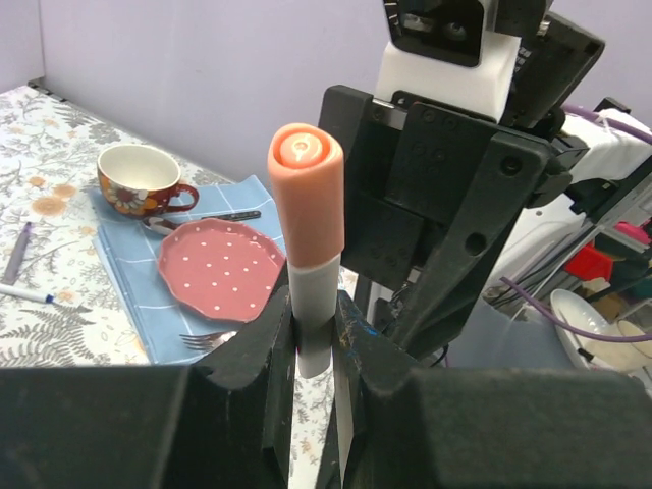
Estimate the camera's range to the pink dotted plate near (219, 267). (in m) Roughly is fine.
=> It's 0.59 m away.
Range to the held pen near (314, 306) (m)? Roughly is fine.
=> It's roughly 0.11 m from the lens.
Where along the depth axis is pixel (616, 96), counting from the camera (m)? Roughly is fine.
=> Pixel (616, 96) sits about 0.60 m away.
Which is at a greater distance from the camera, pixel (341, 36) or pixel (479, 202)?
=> The farther one is pixel (341, 36).
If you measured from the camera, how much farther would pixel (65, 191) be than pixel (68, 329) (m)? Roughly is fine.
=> It's 0.14 m farther away.
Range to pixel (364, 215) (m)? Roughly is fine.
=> 0.20 m from the camera.
